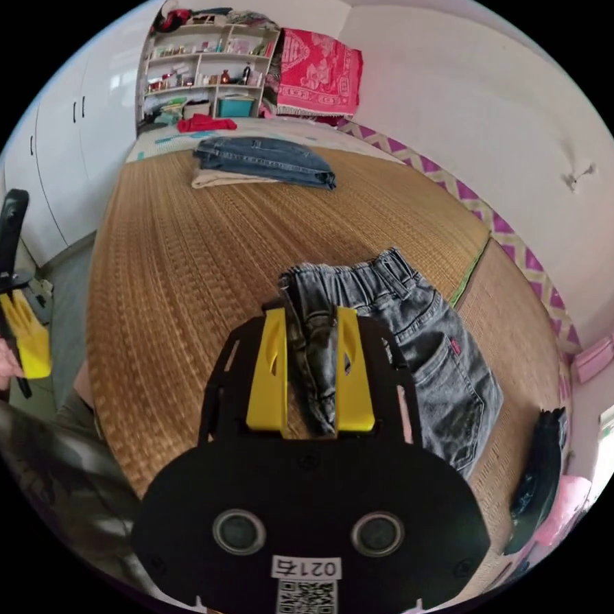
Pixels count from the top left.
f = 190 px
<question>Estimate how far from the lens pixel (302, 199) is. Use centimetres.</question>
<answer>roughly 45.1 centimetres</answer>
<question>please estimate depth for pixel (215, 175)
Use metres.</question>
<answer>roughly 0.406 metres</answer>
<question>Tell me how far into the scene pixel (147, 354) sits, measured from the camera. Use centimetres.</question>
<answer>roughly 18.0 centimetres</answer>
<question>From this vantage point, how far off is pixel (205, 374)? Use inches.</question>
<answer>roughly 7.4 inches</answer>
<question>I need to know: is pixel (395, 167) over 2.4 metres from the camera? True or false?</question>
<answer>false</answer>
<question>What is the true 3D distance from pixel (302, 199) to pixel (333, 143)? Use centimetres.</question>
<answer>roughly 101.6 centimetres</answer>
